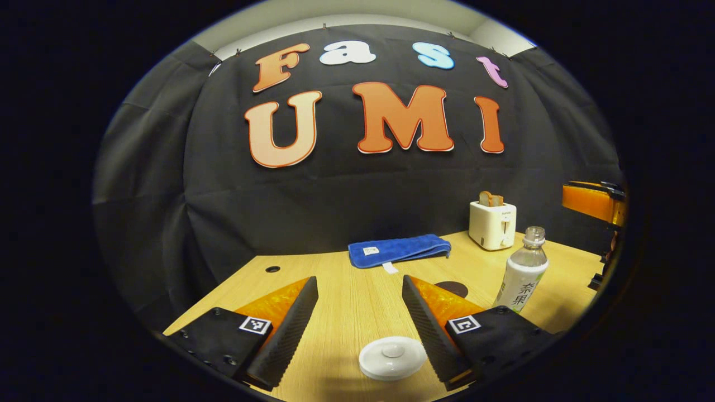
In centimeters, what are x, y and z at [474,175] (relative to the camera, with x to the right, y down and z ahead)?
(47.3, -13.5, 60.6)

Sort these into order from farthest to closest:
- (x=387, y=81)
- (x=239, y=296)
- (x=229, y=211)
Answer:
(x=229, y=211)
(x=387, y=81)
(x=239, y=296)

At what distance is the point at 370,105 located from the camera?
53.4 centimetres

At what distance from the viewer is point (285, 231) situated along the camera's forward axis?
0.660 metres

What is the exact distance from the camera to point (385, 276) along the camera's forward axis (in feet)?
1.565

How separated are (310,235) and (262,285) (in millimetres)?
298

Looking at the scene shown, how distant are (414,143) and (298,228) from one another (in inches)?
22.05

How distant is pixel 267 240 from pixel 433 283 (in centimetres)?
63.0

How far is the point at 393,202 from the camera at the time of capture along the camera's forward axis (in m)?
0.637

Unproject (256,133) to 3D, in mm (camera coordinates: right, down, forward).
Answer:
(-382, -306, 542)

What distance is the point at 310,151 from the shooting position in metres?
0.586

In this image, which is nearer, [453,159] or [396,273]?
[396,273]

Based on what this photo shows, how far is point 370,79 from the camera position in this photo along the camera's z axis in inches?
20.23

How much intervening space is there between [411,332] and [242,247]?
2.383ft

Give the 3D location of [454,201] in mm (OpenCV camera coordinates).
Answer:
(389, -14, 642)

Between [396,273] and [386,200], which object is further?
[386,200]

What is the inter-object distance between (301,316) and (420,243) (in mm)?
562

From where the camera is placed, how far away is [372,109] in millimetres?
537

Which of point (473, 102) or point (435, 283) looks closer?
point (435, 283)

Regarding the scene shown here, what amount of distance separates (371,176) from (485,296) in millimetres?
537

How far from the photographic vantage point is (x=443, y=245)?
536mm

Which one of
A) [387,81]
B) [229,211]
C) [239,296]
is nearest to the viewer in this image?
[239,296]

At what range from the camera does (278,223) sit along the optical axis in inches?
25.48
